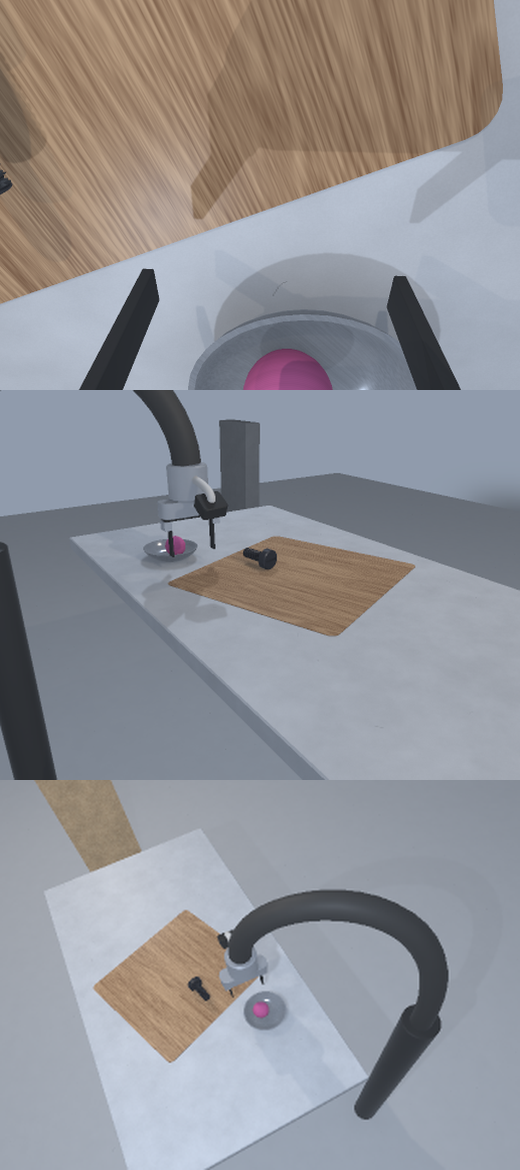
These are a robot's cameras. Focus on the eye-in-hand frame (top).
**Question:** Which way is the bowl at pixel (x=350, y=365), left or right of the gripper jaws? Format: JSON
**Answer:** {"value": "right"}

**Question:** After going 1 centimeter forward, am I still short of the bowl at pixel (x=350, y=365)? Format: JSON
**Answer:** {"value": true}

